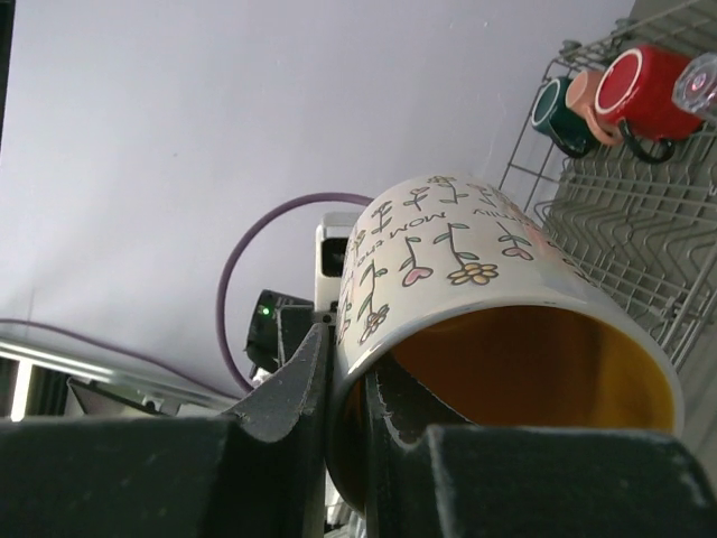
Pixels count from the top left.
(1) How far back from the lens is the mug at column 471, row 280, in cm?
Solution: 10.2 centimetres.
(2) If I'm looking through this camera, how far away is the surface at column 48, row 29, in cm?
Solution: 68.0 centimetres.
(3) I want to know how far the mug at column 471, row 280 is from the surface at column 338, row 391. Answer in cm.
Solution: 4.1 centimetres.
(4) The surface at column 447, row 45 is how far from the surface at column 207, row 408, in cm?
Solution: 78.3 centimetres.
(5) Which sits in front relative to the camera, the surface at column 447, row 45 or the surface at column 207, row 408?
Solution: The surface at column 447, row 45.
